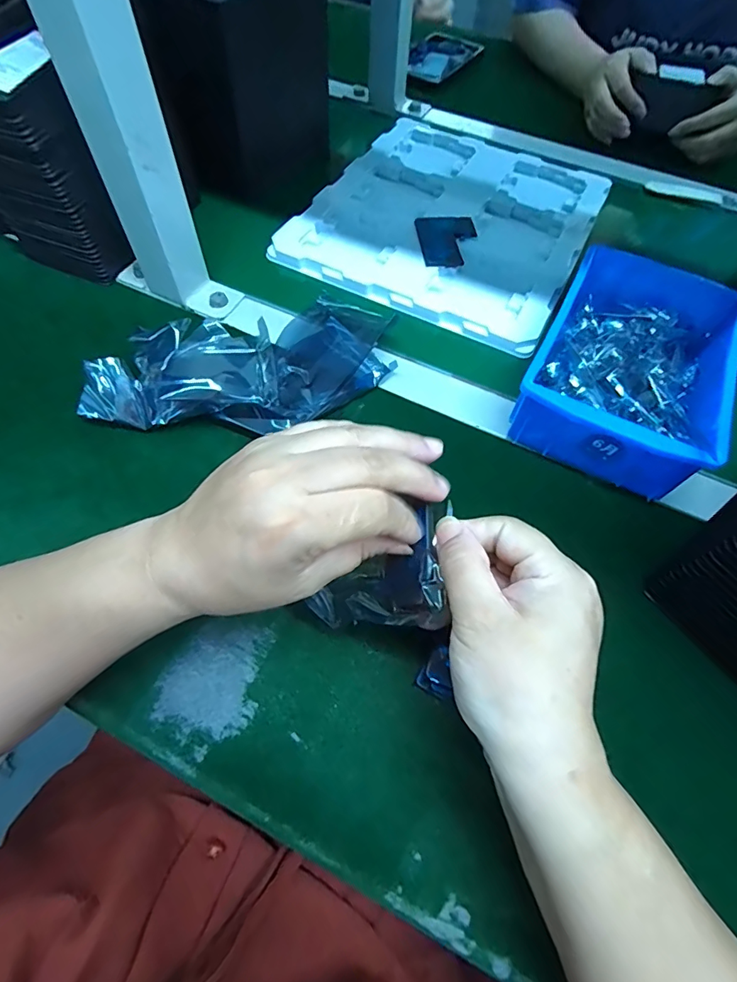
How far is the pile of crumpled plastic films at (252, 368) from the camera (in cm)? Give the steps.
Endpoints: (76, 408), (392, 366)
True size ~ 24.8 cm
Apparent size = sqrt((392 - 76)**2 + (408 - 366)**2) = 319 px
Focal length ~ 470 px
Depth = focal length * true size / apparent size = 470 * 24.8 / 319 = 36.5 cm
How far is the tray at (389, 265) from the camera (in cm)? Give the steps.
Endpoints: (278, 230), (543, 333)
True size ~ 31.0 cm
Apparent size = sqrt((543 - 278)**2 + (333 - 230)**2) = 284 px
Depth = focal length * true size / apparent size = 470 * 31.0 / 284 = 51.3 cm
